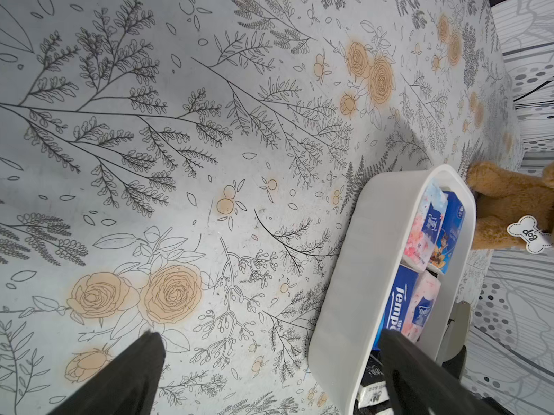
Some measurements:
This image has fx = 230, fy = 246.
From the lens, the spot at [236, 180] is about 7 inches away.
From the viewpoint of this photo, the spot at [68, 113] is 4 inches away.
The range from the camera to the spot at [203, 149] is 6 inches.
Looking through the camera, the spot at [331, 99] is about 8 inches away.
The image puts the spot at [108, 171] at a depth of 5 inches.
The range from the camera to the spot at [191, 227] is 6 inches.
Measured in 3D, the distance from the spot at [68, 113] to the spot at [236, 180] is 4 inches.
The distance from the camera to the spot at [291, 76] is 7 inches.
